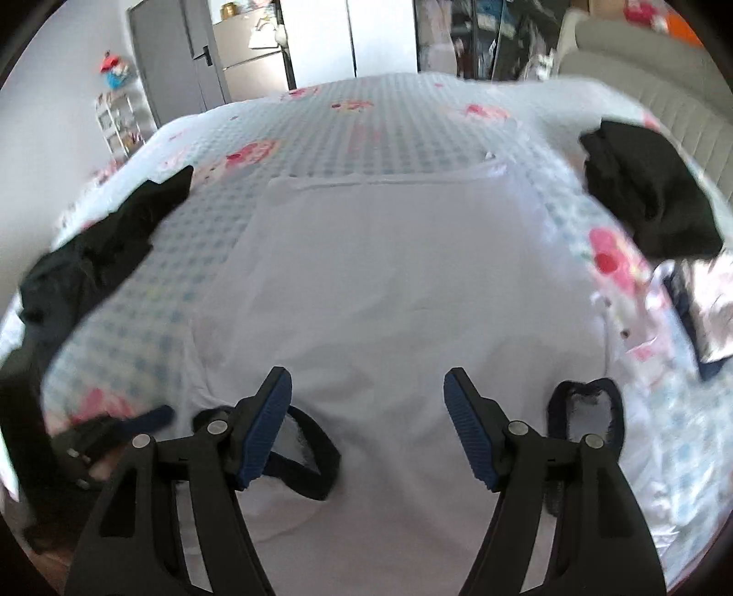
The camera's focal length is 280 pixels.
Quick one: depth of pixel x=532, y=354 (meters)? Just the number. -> 0.172
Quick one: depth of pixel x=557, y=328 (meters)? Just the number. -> 0.184
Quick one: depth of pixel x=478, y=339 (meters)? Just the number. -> 0.186
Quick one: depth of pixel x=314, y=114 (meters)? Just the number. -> 0.616
